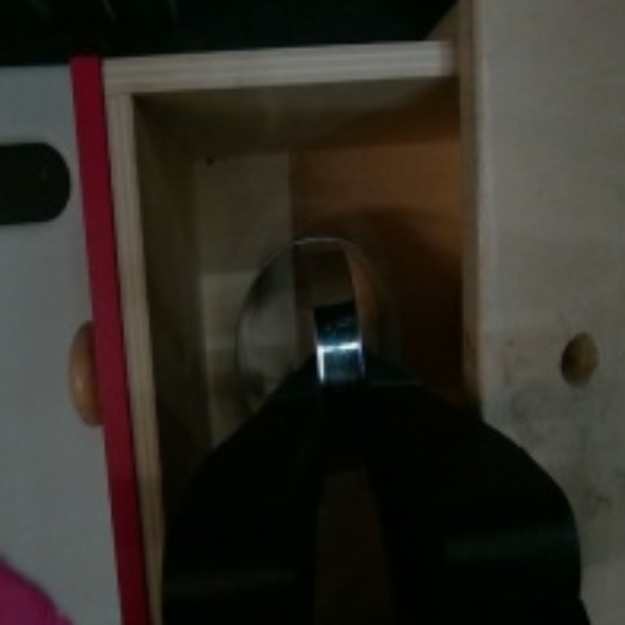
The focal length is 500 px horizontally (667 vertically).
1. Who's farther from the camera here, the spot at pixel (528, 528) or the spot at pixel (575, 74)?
spot at pixel (575, 74)
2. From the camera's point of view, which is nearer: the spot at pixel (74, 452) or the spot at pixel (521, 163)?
spot at pixel (521, 163)
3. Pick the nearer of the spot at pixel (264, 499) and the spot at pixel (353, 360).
spot at pixel (264, 499)
